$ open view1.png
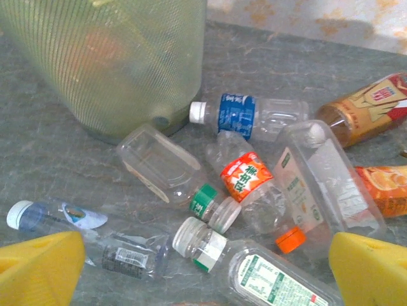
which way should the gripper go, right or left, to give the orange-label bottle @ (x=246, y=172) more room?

left

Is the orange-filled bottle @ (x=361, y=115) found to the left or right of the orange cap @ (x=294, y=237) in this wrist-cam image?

right

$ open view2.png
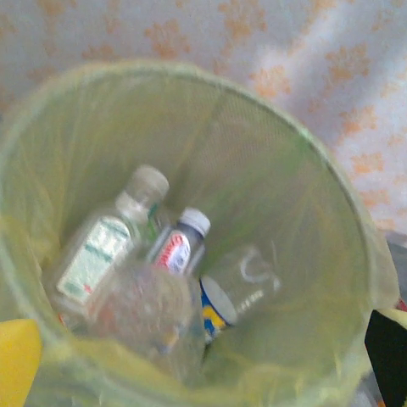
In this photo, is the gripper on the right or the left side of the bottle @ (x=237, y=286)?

left

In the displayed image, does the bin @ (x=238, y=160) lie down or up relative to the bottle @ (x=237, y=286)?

up

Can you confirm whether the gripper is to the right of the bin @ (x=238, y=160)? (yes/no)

no

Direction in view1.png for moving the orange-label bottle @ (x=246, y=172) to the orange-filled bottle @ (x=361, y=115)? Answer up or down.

up

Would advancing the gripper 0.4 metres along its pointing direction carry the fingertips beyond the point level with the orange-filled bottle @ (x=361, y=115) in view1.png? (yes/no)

yes

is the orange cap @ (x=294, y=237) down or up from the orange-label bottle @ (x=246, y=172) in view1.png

down

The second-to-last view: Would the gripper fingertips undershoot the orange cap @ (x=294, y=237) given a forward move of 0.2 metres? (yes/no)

no

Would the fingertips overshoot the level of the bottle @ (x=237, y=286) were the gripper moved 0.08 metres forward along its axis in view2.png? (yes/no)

no

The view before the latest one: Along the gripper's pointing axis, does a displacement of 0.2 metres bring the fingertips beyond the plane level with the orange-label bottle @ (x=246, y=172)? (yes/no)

yes

